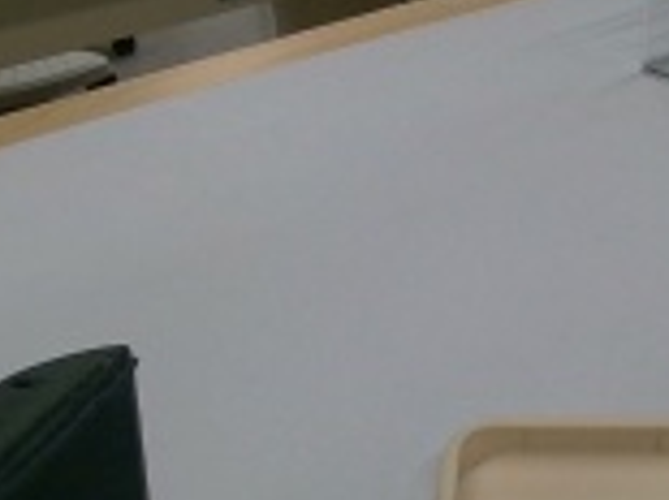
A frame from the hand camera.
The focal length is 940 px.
Input: Of point (451, 407) and point (399, 299), which one is farther from the camera?
Output: point (399, 299)
Input: Which of these two is further from the camera: point (602, 75), point (278, 290)?
Output: point (602, 75)
Input: Tell me how far into the scene point (62, 260) sits, measured from the camera. Give it in inches. Roughly is fine. Just the number.
Output: 13
Input: How far back from the lens is point (274, 338)? Give it in inches. Roughly is fine. Just the number.
Output: 11
